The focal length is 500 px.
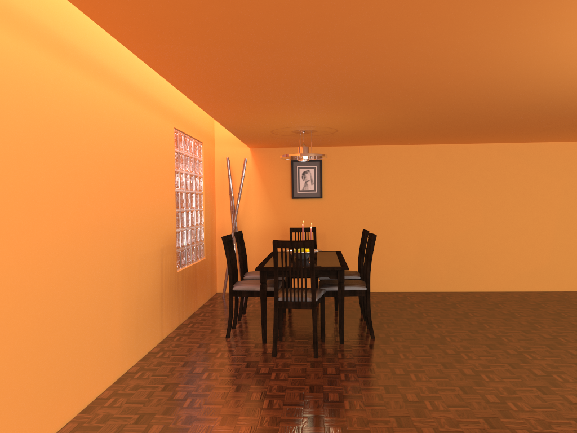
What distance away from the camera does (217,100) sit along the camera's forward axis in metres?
3.21

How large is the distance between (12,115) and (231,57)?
3.11 ft

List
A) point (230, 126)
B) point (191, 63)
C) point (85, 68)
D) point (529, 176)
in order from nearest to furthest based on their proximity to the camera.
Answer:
point (191, 63)
point (85, 68)
point (230, 126)
point (529, 176)

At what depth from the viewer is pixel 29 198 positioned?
212 cm

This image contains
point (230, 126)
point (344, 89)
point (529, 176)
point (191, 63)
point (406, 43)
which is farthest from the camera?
point (529, 176)

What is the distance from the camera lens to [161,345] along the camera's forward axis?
12.2 feet

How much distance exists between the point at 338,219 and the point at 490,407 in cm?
349

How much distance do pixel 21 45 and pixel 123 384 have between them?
191 centimetres

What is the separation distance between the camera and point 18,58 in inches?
81.0

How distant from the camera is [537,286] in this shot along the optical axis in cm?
576

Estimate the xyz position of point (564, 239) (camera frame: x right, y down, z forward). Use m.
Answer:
(3.17, 0.26, 5.73)

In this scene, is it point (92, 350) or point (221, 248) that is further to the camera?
point (221, 248)

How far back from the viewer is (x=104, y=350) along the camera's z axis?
2842 millimetres

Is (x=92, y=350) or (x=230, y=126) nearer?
(x=92, y=350)

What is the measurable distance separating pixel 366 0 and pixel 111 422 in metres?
2.18

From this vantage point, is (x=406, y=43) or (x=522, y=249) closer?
(x=406, y=43)

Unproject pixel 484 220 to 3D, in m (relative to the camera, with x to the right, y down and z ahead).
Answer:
(2.27, 0.05, 5.78)

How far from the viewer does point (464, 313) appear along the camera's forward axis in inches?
185

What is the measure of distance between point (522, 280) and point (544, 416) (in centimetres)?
367

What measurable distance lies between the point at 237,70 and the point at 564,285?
4.96m

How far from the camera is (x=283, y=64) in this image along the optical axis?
240 centimetres

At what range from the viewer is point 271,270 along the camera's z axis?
3695 millimetres

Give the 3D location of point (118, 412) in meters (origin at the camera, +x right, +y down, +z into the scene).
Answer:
(-0.86, 0.99, 2.53)
